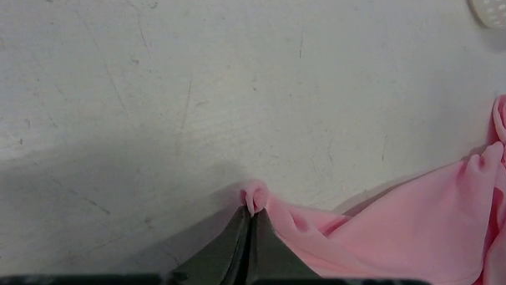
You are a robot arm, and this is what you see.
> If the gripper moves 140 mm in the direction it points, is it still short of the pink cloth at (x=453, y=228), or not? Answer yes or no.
No
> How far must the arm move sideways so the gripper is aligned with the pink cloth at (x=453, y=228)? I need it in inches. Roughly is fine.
6 in to the right to line up with the pink cloth at (x=453, y=228).
